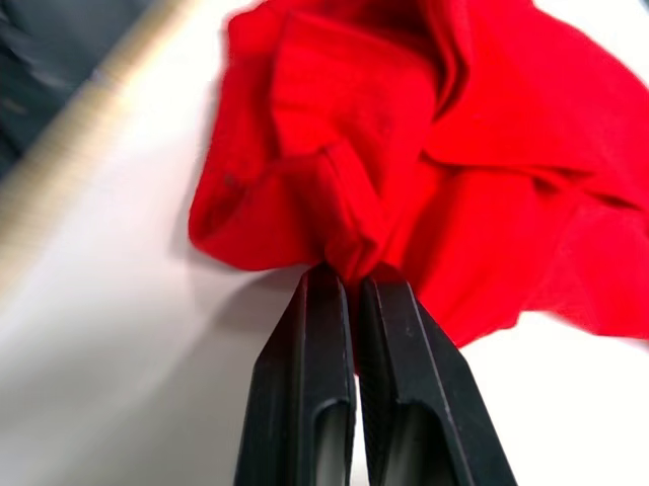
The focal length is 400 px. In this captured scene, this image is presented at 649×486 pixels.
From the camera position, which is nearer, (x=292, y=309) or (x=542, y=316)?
(x=292, y=309)

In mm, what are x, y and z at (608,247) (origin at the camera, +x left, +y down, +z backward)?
(-102, 3, -142)

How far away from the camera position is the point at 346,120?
0.103 m

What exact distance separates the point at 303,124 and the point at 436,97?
38 mm

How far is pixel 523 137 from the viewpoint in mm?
124

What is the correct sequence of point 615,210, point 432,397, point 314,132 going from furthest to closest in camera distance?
point 615,210 > point 314,132 > point 432,397

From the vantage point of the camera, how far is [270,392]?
0.061 meters

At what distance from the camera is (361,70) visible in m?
0.105

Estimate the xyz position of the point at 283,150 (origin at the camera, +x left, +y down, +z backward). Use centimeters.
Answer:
(1.1, -2.3, -10.0)

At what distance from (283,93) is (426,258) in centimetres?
5.8

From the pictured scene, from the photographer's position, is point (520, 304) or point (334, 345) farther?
point (520, 304)

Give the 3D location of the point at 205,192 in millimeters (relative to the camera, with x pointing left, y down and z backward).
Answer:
(31, -12, -102)

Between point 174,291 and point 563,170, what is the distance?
0.419ft

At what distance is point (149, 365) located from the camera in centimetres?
9.6

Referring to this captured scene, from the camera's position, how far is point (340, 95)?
0.344 ft

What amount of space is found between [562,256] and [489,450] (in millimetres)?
97

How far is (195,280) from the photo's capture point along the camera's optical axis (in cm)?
10.8

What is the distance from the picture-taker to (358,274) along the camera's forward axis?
77 mm

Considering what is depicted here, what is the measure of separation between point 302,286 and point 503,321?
6.7 cm

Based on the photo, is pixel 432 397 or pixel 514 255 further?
pixel 514 255

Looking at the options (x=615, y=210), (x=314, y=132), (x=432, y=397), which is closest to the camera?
(x=432, y=397)

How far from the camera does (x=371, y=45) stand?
106 millimetres
